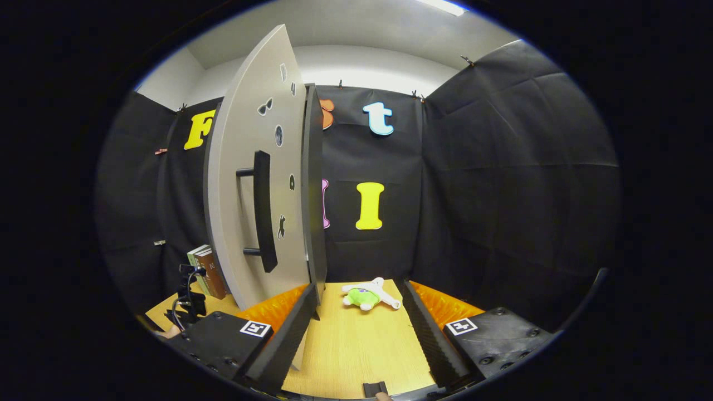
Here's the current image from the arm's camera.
How much distance separates the camera from the spot at pixel column 296, row 121 in cm? A rough figure will do. Number only. 16
distance camera the spot at pixel column 375, row 122
(Unit: cm) A rough figure will do. Number only. 39
At what distance from the camera does the spot at pixel column 299, row 216 appear in cm? A rough figure will do. Number only. 19
What is the distance between the camera and the spot at pixel column 373, row 226 in cm? A rough figure will do. Number only. 42
For the spot at pixel column 491, row 267 and the spot at pixel column 326, row 135, which is farther from the camera? spot at pixel column 326, row 135
what depth is the spot at pixel column 383, row 91 at
(Unit: cm) A rough figure will do. Number only. 40
